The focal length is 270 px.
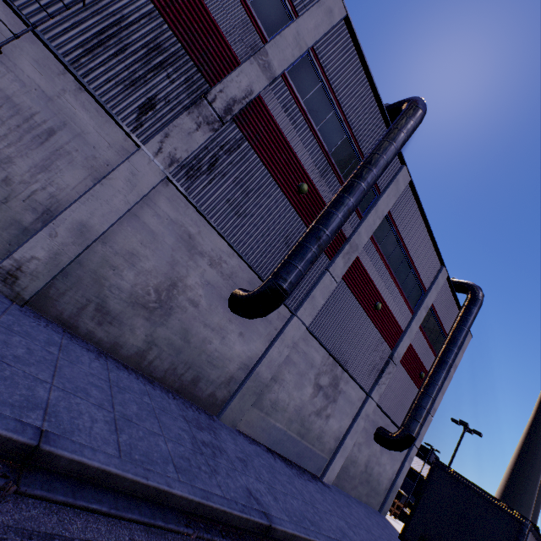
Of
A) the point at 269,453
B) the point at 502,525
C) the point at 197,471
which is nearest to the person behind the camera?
the point at 197,471

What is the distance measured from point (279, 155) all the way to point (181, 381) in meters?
8.82

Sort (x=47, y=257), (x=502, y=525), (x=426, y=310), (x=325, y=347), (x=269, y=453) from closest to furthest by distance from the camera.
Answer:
(x=47, y=257) < (x=502, y=525) < (x=269, y=453) < (x=325, y=347) < (x=426, y=310)

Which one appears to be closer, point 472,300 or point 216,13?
point 216,13

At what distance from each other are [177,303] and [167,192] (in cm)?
349

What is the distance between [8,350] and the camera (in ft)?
15.0

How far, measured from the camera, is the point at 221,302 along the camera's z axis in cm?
962

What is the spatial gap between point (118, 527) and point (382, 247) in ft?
47.5

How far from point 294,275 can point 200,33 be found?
25.6 feet

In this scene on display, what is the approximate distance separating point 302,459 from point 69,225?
13.8 m

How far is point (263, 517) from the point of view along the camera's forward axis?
5.78m

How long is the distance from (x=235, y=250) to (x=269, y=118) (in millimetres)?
4902

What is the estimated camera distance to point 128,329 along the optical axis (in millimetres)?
8039

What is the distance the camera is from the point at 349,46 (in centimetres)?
1133

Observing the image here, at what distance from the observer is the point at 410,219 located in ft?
51.0

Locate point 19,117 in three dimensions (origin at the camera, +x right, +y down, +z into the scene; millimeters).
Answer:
(-5733, -3509, 6188)

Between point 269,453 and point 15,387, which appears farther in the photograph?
point 269,453

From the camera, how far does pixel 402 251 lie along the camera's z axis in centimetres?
1570

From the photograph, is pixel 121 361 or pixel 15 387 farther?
pixel 121 361

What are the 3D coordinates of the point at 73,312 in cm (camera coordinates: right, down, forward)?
(-526, 112, 725)

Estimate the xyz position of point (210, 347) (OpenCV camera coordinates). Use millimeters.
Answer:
(-2119, 2720, 9617)

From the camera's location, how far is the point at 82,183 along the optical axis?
275 inches

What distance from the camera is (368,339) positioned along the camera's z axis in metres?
14.9
